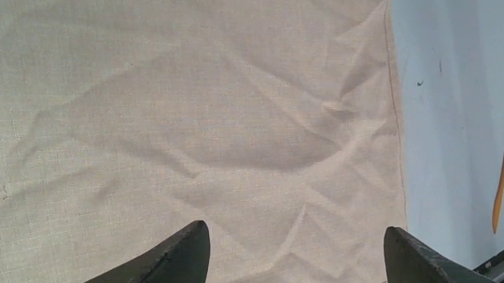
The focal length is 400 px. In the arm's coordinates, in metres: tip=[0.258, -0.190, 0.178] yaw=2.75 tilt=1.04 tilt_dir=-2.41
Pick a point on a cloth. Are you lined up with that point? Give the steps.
Cloth: pixel (141, 97)
Spot straight below the gripper: (156, 214)
Error right in the image ≈ -0.012 m
Error up in the image ≈ 0.083 m
Image right, in the arm's axes = (cos(yaw), sin(yaw)) = (cos(2.75), sin(2.75)) = (-0.924, 0.382)
Image up, in the arm's axes = (-sin(yaw), cos(yaw)) = (-0.382, -0.924)
Move = error right × image right + error up × image up = -0.012 × (-0.924, 0.382) + 0.083 × (-0.382, -0.924) = (-0.021, -0.081) m
Goal = tip + move = (0.258, -0.190) + (-0.021, -0.081) = (0.237, -0.271) m
Length of the move = √((-0.021)² + (-0.081)²) = 0.084 m
Lined up (within 0.02 m)? 0.084 ≥ 0.02, so no
